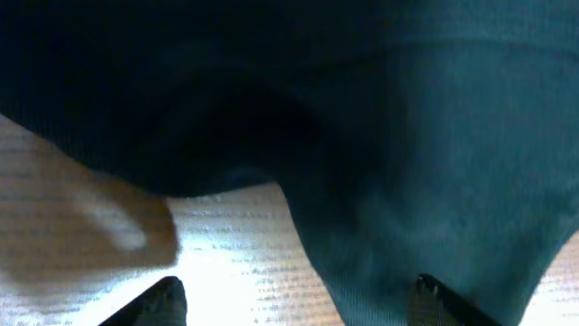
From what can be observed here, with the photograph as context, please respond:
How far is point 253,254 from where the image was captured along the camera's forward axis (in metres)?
0.114

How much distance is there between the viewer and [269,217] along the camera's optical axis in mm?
113

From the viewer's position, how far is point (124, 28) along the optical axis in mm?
88

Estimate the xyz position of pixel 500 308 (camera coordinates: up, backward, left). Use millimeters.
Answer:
(-61, -156, -90)

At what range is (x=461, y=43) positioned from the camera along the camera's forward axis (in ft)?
0.387

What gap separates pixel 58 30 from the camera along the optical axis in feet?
0.275

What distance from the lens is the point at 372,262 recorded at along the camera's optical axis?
0.127m

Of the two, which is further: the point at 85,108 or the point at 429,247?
the point at 429,247

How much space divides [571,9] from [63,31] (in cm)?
15.9

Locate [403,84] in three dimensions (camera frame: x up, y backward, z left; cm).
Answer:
(2.4, -11.6, -3.5)

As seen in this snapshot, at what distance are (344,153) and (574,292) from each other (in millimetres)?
154

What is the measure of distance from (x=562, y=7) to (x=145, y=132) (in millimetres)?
144

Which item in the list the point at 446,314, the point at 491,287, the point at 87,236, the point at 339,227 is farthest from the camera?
the point at 491,287

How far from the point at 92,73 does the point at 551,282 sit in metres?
0.202

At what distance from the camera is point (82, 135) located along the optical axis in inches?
3.55

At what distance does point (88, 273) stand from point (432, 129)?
110mm

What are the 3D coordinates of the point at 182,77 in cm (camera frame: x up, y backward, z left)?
(2.1, -9.4, 2.7)

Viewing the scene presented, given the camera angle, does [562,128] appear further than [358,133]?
Yes

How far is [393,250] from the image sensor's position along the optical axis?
0.424 feet

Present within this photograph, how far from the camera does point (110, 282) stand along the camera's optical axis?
0.101 metres

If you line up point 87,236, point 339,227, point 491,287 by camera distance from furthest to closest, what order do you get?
point 491,287 → point 339,227 → point 87,236

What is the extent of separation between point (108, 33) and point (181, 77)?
0.73 inches

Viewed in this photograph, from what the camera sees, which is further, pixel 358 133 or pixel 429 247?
pixel 429 247
